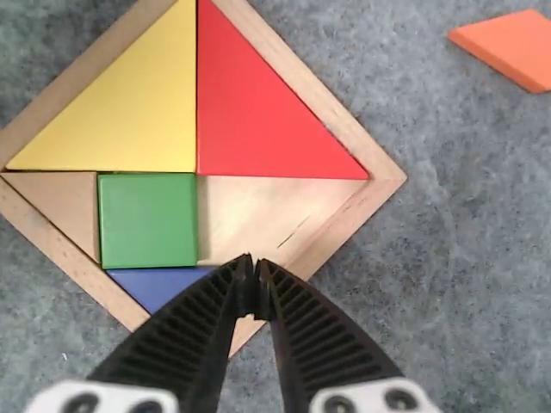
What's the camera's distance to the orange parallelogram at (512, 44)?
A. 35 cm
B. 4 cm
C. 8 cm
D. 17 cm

D. 17 cm

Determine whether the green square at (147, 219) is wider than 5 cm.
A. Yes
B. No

B. No

